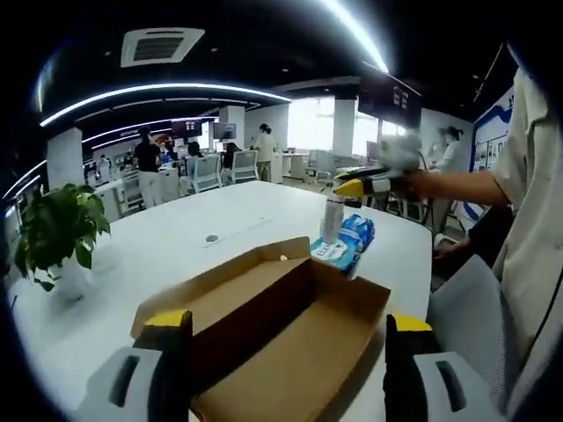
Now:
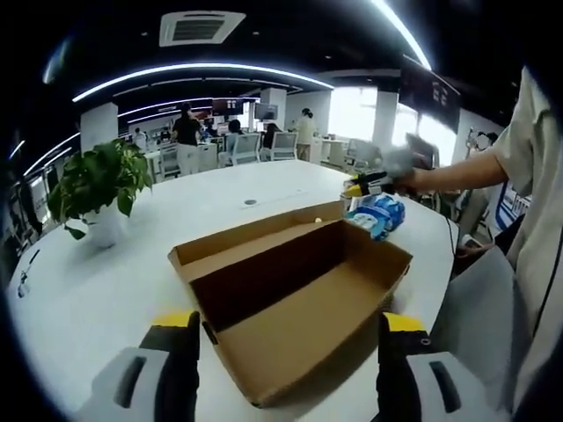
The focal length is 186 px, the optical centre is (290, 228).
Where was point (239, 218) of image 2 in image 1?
[202, 259]
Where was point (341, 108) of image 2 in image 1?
[299, 121]
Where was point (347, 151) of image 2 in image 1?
[307, 163]
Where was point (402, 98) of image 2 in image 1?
[361, 105]
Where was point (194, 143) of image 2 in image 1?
[155, 170]
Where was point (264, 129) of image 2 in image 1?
[223, 149]
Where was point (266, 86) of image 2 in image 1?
[225, 104]
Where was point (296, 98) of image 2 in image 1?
[253, 114]
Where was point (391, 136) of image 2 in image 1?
[351, 144]
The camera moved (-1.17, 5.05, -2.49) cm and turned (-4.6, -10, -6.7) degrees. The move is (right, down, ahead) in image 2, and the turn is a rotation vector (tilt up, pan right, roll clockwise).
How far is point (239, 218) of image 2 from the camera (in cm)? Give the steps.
Match in image 1: (202, 259)
Lens distortion: too large to triangulate
Depth by eye ≈ 51.0 cm
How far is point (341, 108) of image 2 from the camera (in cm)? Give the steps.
Match in image 1: (299, 121)
Lens distortion: too large to triangulate
Depth by eye ≈ 417.1 cm
